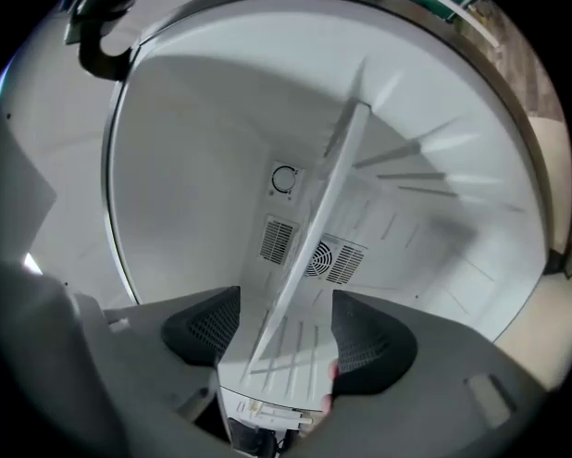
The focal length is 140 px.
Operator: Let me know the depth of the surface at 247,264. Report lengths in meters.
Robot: The camera is 0.312 m from the surface at 247,264.
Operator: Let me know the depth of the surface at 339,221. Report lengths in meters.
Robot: The camera is 0.239 m from the surface at 339,221.
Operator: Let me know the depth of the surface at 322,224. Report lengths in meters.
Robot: The camera is 0.066 m from the surface at 322,224.
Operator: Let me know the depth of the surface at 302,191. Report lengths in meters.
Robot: The camera is 0.236 m from the surface at 302,191.
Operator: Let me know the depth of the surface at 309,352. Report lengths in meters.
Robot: The camera is 0.244 m from the surface at 309,352.
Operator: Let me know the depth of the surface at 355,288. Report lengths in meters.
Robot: The camera is 0.279 m from the surface at 355,288.
